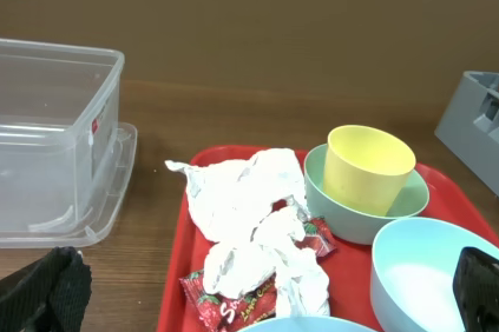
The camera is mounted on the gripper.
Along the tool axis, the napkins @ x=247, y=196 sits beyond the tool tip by 23.1 centimeters.
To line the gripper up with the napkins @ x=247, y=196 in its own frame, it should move 2.5 centimeters left and 14.4 centimeters down.
